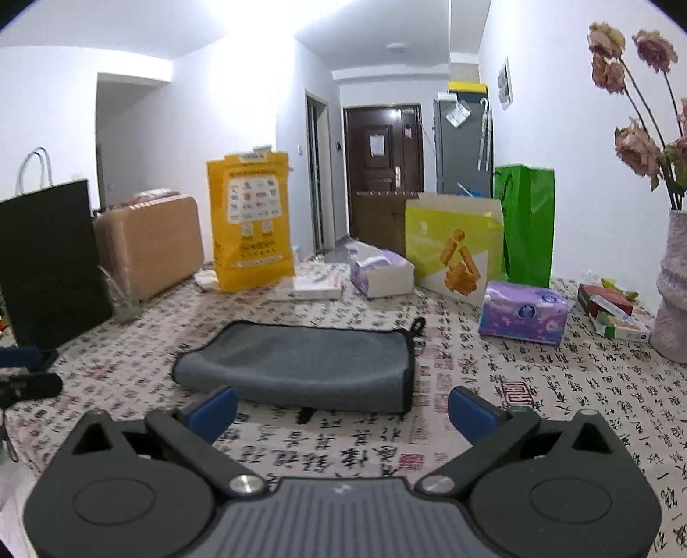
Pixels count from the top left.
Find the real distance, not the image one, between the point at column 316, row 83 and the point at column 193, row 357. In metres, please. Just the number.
4.291

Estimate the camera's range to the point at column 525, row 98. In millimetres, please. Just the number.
1508

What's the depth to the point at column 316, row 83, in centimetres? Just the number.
372.1

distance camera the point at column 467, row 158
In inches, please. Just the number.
113.6

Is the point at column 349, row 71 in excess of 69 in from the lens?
yep

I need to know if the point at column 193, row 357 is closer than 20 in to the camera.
yep

